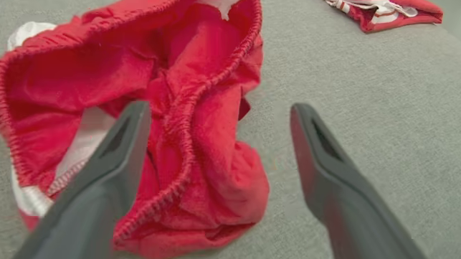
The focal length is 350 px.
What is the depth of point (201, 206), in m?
0.169
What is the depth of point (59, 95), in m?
0.170
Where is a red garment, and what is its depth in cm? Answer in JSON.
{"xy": [165, 48], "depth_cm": 22.2}
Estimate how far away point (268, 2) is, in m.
0.423
